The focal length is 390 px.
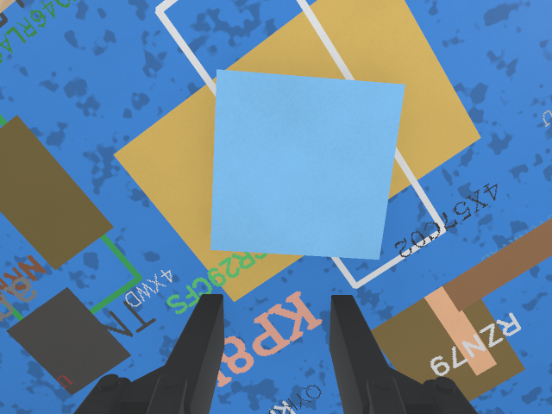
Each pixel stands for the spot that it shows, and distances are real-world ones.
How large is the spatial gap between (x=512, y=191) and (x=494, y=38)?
0.054m

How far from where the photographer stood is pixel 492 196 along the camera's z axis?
0.468 feet

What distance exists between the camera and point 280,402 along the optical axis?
162mm

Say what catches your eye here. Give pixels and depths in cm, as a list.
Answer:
- tile (303, 164): 12.8 cm

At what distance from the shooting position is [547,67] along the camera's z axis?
5.19 inches

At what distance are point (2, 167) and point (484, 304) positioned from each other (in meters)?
0.187

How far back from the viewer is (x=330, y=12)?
0.412 ft

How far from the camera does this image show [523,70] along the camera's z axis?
0.132 meters

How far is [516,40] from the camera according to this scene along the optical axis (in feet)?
0.424

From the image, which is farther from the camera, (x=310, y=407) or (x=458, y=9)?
(x=310, y=407)

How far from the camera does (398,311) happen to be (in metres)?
0.153

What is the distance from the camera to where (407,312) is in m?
0.153

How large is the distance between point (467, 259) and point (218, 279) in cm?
9.6

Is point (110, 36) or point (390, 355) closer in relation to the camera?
point (110, 36)

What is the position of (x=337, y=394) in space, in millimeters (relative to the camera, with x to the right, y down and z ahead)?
(26, 79, 162)

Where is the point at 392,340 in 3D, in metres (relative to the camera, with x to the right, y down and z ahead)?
(0.047, 0.054, 0.156)
